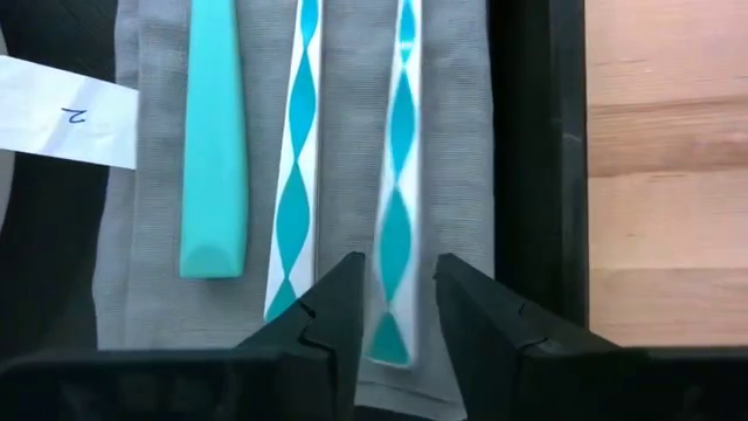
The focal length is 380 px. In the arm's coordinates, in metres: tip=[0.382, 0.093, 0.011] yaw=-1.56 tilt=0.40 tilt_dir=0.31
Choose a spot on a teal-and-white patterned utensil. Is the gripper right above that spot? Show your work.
Teal-and-white patterned utensil: at (393, 222)
Where the gripper would land: (409, 271)
Gap right in the image ~ -0.005 m
Gap up in the image ~ 0.014 m
Image right, in the arm's axes = (cos(yaw), sin(yaw)) = (cos(-1.56), sin(-1.56)) = (0.011, -1.000)
Image up, in the arm's axes = (-sin(yaw), cos(yaw)) = (1.000, 0.011)
Move = gap right * image right + gap up * image up = -0.005 * (0.011, -1.000) + 0.014 * (1.000, 0.011) = (0.014, 0.005) m
Goal = tip + move = (0.382, 0.093) + (0.014, 0.005) = (0.396, 0.098) m
Length of the move = sqrt(0.014**2 + 0.005**2) = 0.015 m
Lined up (within 0.02 m)? 0.015 < 0.02, so yes
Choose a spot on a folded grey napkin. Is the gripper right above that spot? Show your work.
Folded grey napkin: at (455, 139)
Where the gripper would land: (409, 271)
Gap right in the image ~ 0.014 m
Gap up in the image ~ 0.041 m
Image right, in the arm's axes = (cos(yaw), sin(yaw)) = (cos(-1.56), sin(-1.56)) = (0.011, -1.000)
Image up, in the arm's axes = (-sin(yaw), cos(yaw)) = (1.000, 0.011)
Move = gap right * image right + gap up * image up = 0.014 * (0.011, -1.000) + 0.041 * (1.000, 0.011) = (0.041, -0.014) m
Goal = tip + move = (0.382, 0.093) + (0.041, -0.014) = (0.423, 0.079) m
Length of the move = sqrt(0.041**2 + (-0.014)**2) = 0.043 m
Lined up (within 0.02 m)? 0.043 >= 0.02, so no
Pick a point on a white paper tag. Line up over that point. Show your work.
White paper tag: at (64, 111)
Where the gripper would land: (409, 271)
Gap right in the image ~ -0.104 m
Gap up in the image ~ 0.048 m
Image right, in the arm's axes = (cos(yaw), sin(yaw)) = (cos(-1.56), sin(-1.56)) = (0.011, -1.000)
Image up, in the arm's axes = (-sin(yaw), cos(yaw)) = (1.000, 0.011)
Move = gap right * image right + gap up * image up = -0.104 * (0.011, -1.000) + 0.048 * (1.000, 0.011) = (0.047, 0.105) m
Goal = tip + move = (0.382, 0.093) + (0.047, 0.105) = (0.429, 0.198) m
Length of the move = sqrt(0.047**2 + 0.105**2) = 0.115 m
Already lined up (within 0.02 m)? 0.115 >= 0.02, so no
